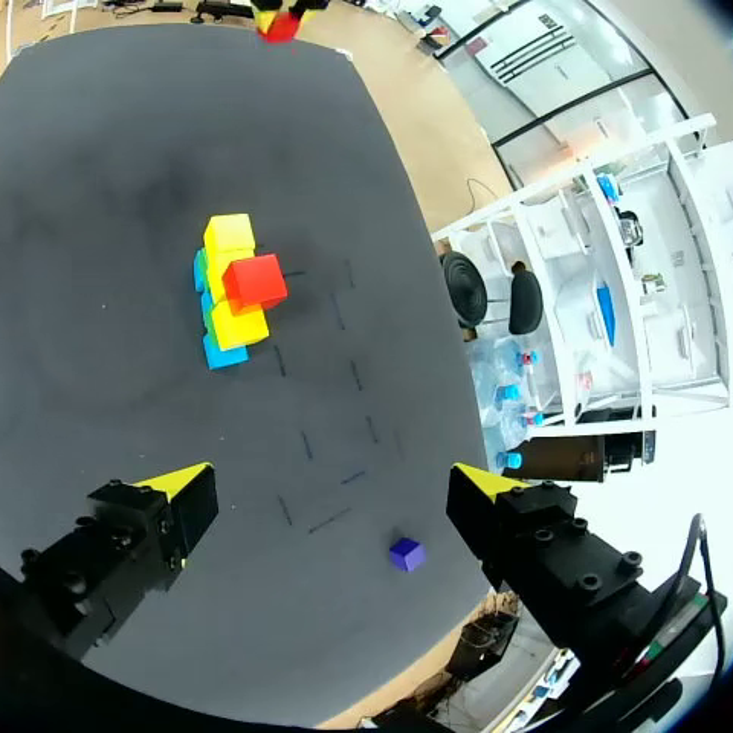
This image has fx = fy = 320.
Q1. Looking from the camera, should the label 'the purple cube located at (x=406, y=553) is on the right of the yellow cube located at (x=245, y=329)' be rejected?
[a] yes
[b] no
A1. [b]

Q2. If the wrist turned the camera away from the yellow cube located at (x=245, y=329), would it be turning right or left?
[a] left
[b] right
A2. [b]

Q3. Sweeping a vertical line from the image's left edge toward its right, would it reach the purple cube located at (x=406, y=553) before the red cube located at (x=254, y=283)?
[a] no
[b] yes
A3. [a]

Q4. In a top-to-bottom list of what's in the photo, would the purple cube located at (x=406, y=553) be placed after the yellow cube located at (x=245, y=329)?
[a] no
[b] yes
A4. [b]

